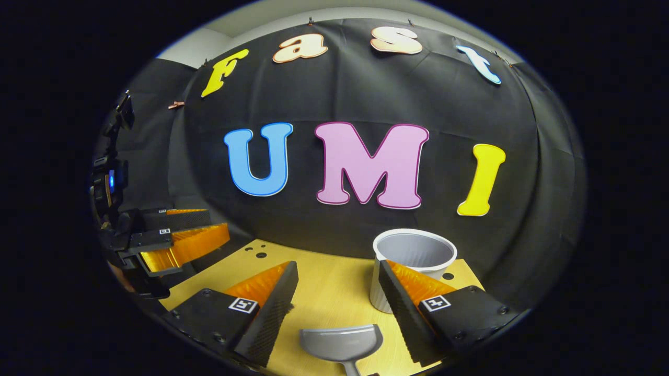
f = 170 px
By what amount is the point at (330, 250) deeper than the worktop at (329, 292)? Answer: 23.2 cm
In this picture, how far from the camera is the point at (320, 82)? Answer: 46.9 cm
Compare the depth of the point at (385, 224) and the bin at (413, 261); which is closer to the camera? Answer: the bin at (413, 261)
